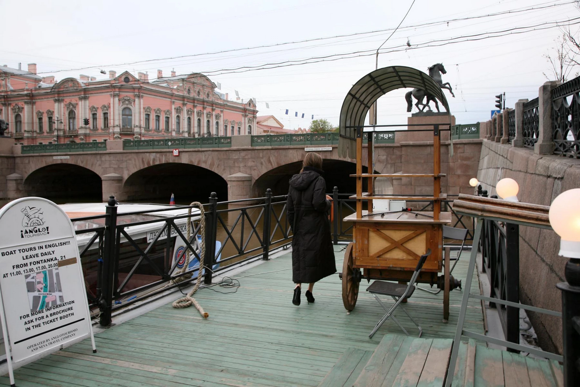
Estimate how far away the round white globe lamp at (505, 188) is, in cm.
314.1
